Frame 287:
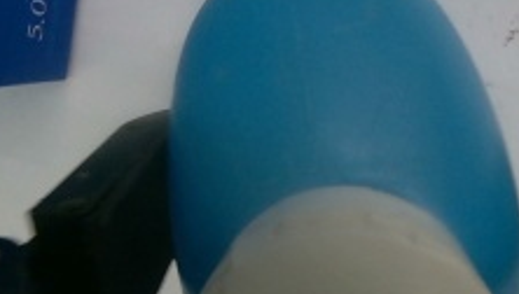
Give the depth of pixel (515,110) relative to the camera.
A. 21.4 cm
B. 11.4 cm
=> A. 21.4 cm
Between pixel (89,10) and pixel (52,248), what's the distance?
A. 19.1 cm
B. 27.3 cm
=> A. 19.1 cm
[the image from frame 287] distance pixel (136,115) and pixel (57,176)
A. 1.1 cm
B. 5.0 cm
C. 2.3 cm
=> B. 5.0 cm
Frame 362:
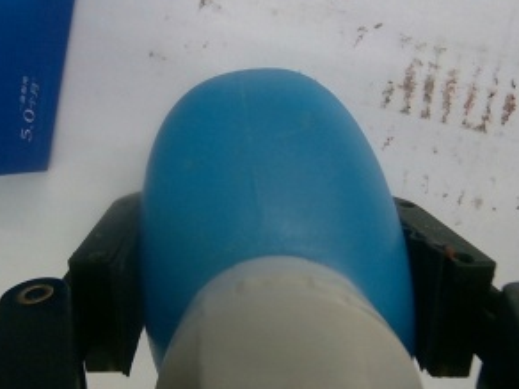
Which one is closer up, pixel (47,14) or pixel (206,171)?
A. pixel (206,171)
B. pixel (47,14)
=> A. pixel (206,171)
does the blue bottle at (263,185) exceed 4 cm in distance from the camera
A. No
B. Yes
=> B. Yes
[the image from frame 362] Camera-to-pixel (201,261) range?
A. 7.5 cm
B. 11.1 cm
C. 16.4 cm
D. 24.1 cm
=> A. 7.5 cm
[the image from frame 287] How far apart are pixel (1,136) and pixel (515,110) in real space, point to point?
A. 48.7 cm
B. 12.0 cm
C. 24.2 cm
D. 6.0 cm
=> C. 24.2 cm
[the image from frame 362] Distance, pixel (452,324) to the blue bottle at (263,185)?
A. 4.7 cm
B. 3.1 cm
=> A. 4.7 cm
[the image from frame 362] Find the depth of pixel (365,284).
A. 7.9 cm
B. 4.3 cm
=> A. 7.9 cm
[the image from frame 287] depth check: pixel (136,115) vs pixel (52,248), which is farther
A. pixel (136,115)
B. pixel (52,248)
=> A. pixel (136,115)
